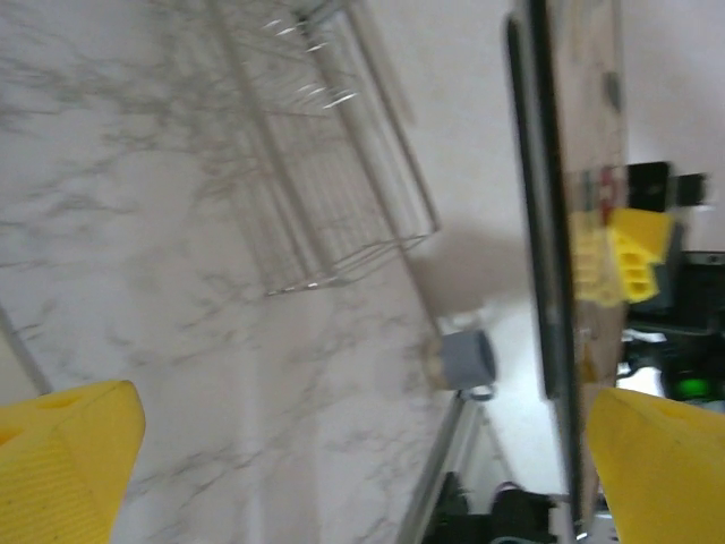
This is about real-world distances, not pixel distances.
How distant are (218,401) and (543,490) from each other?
0.762 m

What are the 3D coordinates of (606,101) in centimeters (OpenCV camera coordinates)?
(12.9, -8.9, 23.1)

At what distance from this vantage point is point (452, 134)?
73.1 cm

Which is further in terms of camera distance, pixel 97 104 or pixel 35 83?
pixel 97 104

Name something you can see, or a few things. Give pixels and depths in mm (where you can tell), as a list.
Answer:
- wire rack (323, 170)
- grey cup (467, 357): 678 mm

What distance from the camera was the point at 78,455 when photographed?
0.077 meters

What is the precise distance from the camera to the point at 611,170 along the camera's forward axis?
0.256 metres

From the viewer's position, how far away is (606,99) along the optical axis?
0.757 feet

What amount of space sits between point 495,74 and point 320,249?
1.292 ft

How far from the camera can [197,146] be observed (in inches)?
17.51

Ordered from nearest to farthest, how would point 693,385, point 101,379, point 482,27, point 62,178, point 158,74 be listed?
point 101,379
point 62,178
point 693,385
point 158,74
point 482,27

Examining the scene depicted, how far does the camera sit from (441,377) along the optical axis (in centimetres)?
70.6

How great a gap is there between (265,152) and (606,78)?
0.392m

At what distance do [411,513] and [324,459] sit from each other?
0.583 feet

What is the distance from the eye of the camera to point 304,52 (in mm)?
704

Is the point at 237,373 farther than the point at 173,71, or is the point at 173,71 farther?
the point at 173,71

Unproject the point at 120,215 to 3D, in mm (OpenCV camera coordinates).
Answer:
(-191, -43, 350)

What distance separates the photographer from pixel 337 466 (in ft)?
1.539
